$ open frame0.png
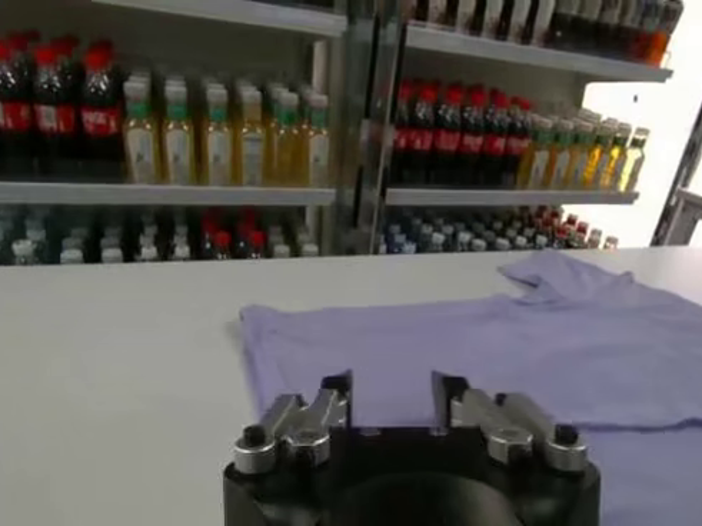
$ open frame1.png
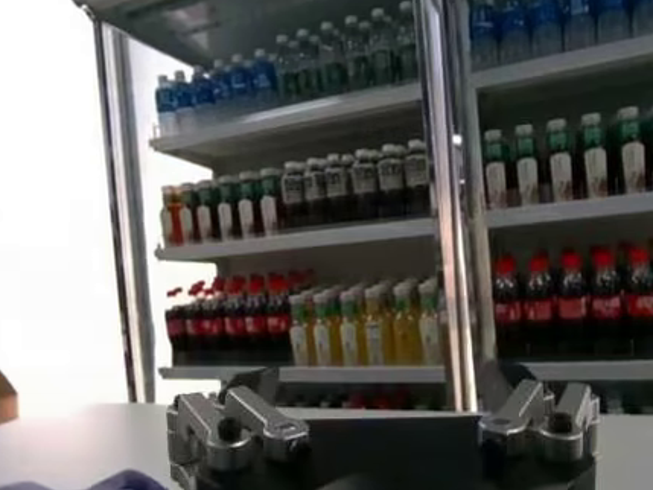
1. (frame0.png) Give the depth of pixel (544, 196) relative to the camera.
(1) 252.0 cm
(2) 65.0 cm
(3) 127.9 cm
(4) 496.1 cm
3
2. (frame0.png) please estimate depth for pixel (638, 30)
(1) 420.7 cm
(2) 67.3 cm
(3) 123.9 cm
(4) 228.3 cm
3
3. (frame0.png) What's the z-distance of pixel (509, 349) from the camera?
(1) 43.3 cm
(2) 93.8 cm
1
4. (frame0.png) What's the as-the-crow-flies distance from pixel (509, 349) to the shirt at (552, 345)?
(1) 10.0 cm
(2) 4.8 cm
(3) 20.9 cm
2
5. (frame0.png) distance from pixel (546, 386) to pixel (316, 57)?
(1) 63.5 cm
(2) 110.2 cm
2
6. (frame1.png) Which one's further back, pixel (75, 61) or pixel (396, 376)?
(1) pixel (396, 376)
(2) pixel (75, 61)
2
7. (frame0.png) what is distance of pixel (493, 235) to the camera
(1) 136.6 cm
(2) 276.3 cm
1
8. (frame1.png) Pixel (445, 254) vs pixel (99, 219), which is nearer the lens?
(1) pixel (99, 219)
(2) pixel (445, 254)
2
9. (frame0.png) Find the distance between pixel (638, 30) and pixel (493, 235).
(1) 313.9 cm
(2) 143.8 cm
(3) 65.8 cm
3
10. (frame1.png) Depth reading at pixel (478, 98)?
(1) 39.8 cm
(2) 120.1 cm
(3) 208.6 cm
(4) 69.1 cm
2
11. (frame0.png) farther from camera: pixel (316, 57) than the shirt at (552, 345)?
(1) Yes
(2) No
1
